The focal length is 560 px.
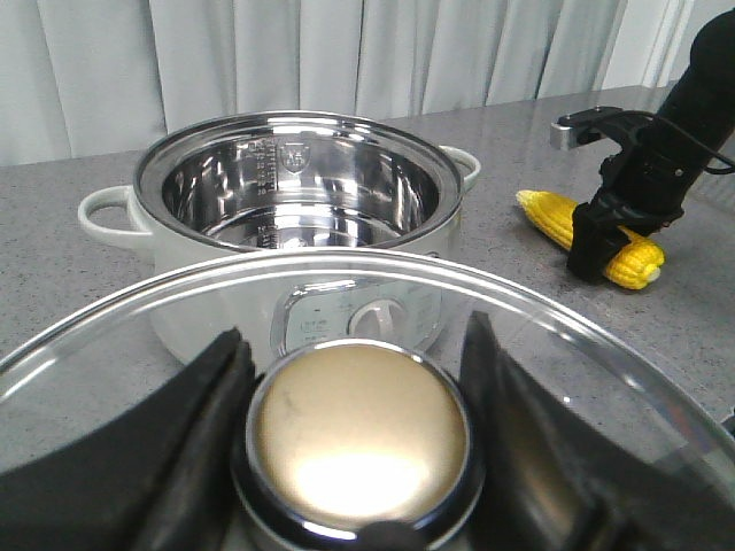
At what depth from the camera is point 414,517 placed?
3.26 inches

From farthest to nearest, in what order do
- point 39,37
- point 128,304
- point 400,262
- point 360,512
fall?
point 39,37, point 400,262, point 128,304, point 360,512

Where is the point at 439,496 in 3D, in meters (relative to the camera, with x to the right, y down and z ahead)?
(0.011, 0.037, 0.086)

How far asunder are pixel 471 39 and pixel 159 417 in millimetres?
926

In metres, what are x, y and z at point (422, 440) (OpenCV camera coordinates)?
(0.009, 0.031, 0.092)

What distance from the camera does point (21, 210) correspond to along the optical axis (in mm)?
595

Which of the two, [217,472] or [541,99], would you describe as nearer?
[217,472]

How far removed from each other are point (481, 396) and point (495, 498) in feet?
0.06

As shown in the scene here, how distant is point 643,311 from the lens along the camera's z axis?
1.707ft

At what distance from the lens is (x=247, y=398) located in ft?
0.34

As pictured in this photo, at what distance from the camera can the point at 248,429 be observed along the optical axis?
9.3cm

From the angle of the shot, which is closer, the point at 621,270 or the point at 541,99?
the point at 621,270

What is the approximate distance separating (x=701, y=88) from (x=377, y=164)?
256 mm

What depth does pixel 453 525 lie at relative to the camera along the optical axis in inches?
3.39

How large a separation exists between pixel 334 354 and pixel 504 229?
55.3 centimetres

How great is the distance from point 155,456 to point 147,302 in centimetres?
11.3

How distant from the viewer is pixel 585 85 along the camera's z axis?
1110mm

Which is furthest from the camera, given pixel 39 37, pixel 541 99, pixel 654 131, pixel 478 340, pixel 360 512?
pixel 541 99

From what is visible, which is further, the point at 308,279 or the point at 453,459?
the point at 308,279

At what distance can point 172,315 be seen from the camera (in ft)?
0.60

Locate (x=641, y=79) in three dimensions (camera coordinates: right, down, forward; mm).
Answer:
(562, -351, 1169)

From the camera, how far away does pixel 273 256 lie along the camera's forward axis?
19.2cm

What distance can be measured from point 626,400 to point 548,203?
0.47 m
